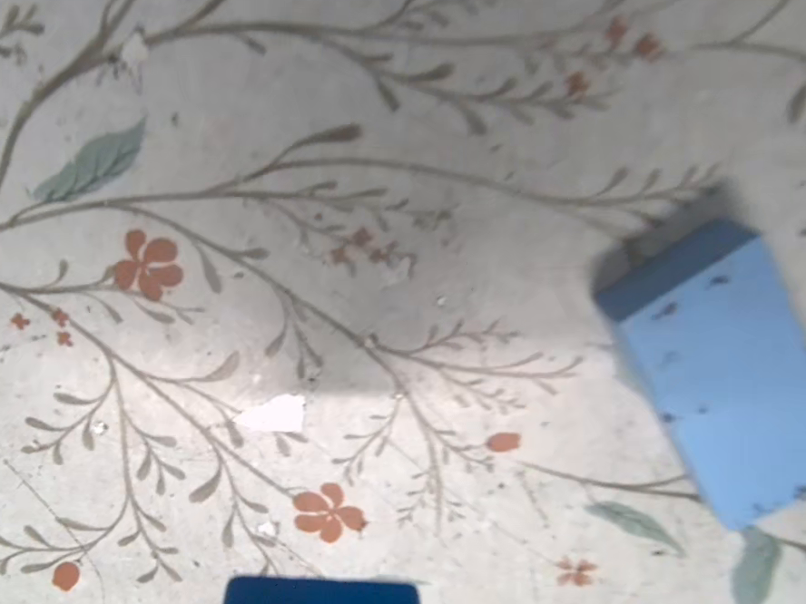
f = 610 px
- Range to the light blue cube at (710, 337) (millimetres)? Digits only.
= 122
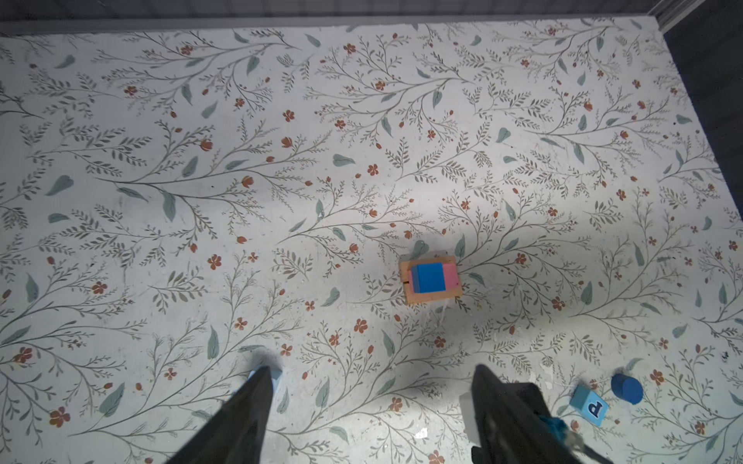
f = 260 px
- Range to the dark blue block at (429, 282) (millimetres)? Digits only.
= 293
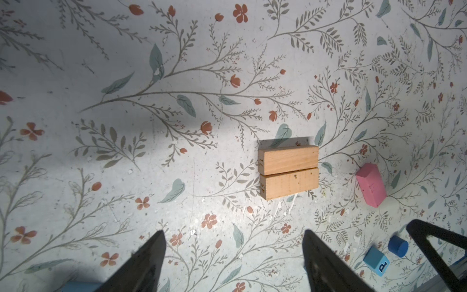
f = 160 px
- Range to the plain tan wooden bar at (286, 159) (millimetres)? Digits only.
= 184
